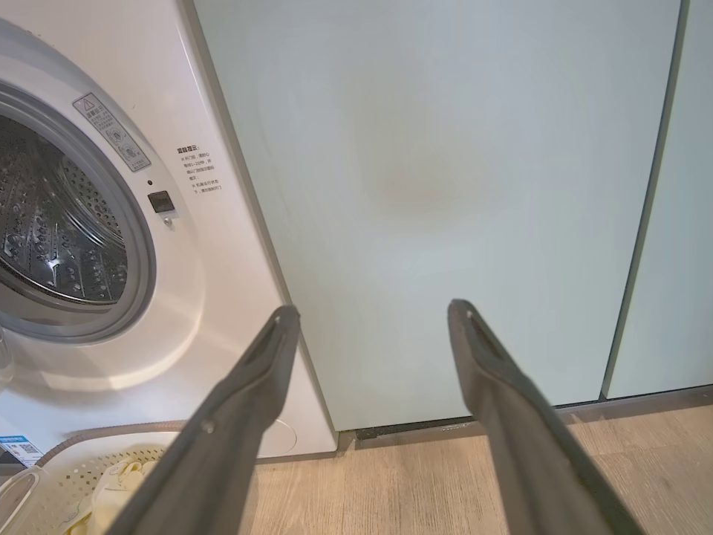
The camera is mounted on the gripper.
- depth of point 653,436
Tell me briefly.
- About 52.4 centimetres from the camera.
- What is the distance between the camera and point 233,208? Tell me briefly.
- Approximately 37.4 centimetres.
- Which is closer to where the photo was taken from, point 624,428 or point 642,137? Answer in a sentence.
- I'd say point 642,137.
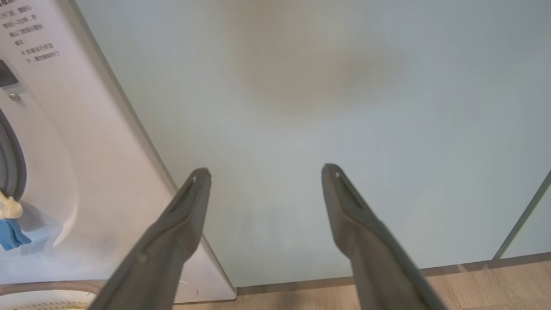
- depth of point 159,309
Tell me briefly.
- About 6.3 centimetres from the camera.
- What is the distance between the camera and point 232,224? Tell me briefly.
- Approximately 33.2 centimetres.
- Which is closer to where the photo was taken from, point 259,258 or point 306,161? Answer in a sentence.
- I'd say point 306,161.
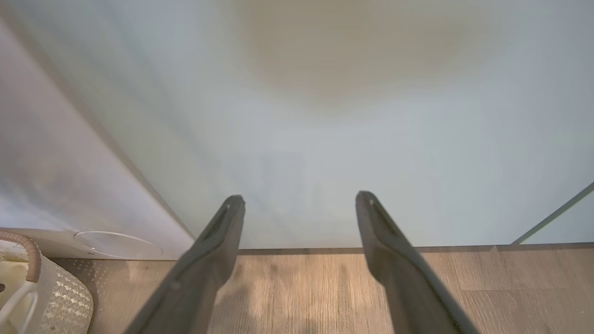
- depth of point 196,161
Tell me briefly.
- About 21.0 centimetres from the camera.
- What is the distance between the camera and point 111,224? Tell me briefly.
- Approximately 29.7 centimetres.
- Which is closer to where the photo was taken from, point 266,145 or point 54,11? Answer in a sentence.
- I'd say point 54,11.
